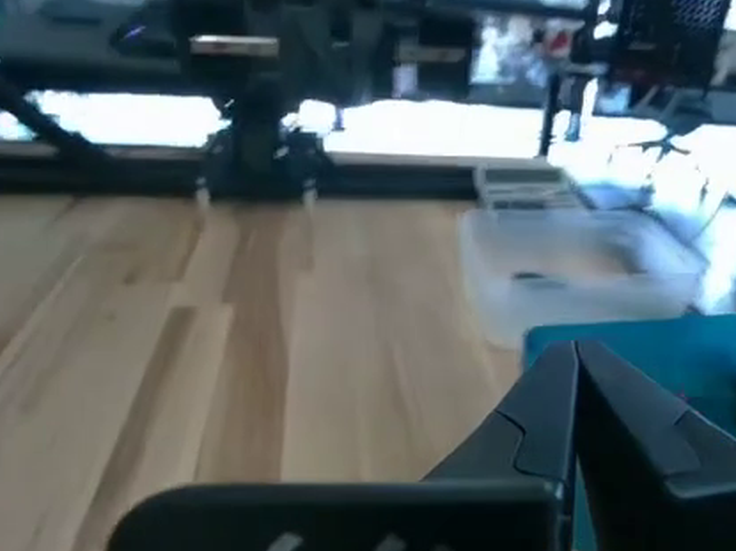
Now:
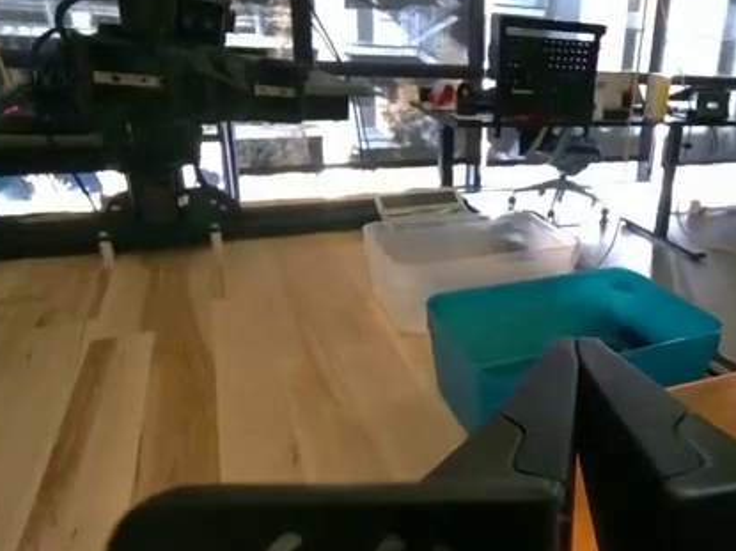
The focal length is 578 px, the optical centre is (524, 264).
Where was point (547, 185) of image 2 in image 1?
[651, 143]
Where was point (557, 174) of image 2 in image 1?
[664, 133]
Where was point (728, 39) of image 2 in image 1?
out of view
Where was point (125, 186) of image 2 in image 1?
[225, 131]
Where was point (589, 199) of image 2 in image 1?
[693, 163]
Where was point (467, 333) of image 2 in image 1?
hidden
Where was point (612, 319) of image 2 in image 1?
[732, 369]
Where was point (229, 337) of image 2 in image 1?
[308, 322]
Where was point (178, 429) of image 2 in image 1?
[241, 438]
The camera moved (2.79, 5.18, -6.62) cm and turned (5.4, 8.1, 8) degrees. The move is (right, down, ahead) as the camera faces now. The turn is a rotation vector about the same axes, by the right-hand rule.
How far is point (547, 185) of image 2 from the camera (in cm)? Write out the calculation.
Match in image 1: (651, 143)
Lens distortion: small
Without the rotation = (651, 143) rotated by (-5.4, -8.1, -8) degrees = (553, 190)
Disparity in x = 553 - 547 = 6 px, too small to triangulate
Depth by eye ≈ 389.1 cm
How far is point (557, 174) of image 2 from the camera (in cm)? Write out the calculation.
Match in image 1: (664, 133)
Lens distortion: small
Without the rotation = (664, 133) rotated by (-5.4, -8.1, -8) degrees = (563, 180)
Disparity in x = 563 - 557 = 6 px, too small to triangulate
Depth by eye ≈ 400.1 cm
